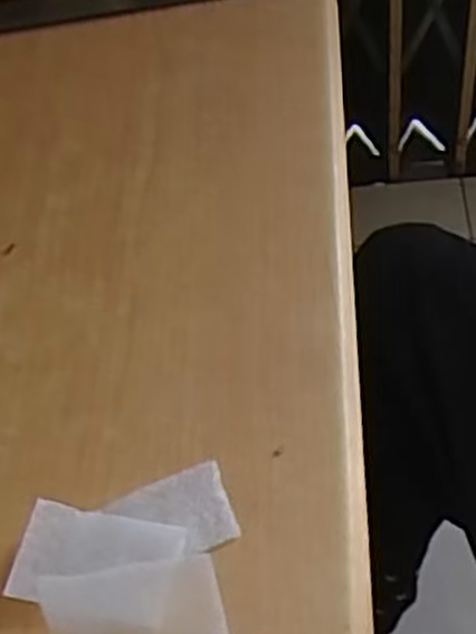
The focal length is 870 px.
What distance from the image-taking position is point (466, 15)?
110.4 cm

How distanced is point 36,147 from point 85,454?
167mm

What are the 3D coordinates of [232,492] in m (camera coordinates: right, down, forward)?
(-0.001, 0.064, 0.324)

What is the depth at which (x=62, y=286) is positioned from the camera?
0.383 metres

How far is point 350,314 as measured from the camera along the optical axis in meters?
0.360

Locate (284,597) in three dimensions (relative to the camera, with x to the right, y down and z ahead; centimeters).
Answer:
(1.6, 9.5, 30.1)

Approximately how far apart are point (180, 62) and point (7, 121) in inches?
3.62

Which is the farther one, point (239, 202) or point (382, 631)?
point (382, 631)

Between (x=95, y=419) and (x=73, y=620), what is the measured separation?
3.01 inches

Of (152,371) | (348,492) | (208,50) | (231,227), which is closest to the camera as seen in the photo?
(348,492)

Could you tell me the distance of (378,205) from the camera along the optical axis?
1.316 meters

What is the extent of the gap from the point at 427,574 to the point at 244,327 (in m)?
0.672

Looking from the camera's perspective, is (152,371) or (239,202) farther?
(239,202)

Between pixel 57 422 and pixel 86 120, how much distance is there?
0.164 m

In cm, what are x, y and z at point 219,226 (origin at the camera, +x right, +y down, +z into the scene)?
(-0.8, -4.1, 39.3)

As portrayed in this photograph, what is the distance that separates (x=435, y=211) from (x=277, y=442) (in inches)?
40.89

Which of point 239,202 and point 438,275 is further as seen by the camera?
point 438,275

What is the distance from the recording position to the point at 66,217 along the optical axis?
0.406m

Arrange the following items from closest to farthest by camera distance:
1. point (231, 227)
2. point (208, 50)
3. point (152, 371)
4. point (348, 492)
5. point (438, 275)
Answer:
point (348, 492) < point (152, 371) < point (231, 227) < point (208, 50) < point (438, 275)

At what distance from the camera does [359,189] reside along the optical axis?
1.327 meters

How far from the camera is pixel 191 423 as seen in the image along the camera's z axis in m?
0.339

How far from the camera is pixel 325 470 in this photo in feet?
1.062

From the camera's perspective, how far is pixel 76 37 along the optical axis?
47.1 centimetres
